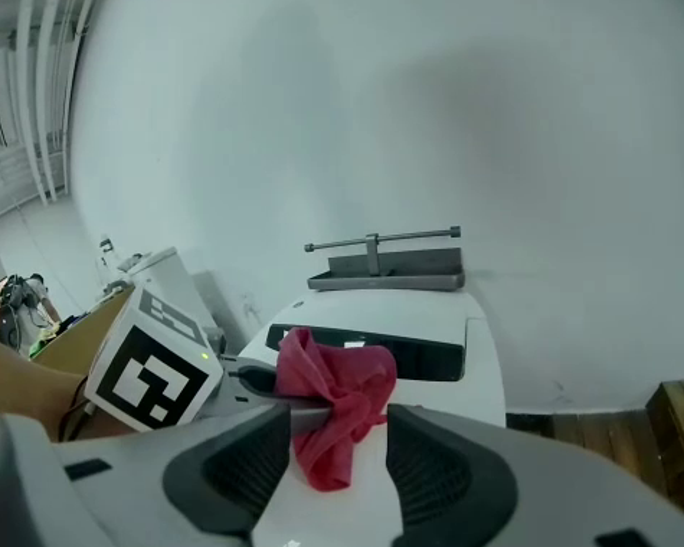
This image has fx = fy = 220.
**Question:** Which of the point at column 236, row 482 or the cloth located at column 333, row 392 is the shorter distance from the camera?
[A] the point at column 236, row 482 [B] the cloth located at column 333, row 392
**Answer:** A

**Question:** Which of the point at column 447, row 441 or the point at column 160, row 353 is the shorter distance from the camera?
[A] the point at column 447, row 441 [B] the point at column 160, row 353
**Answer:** A

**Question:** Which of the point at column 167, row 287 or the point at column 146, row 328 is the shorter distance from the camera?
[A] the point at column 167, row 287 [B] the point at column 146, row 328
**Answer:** B

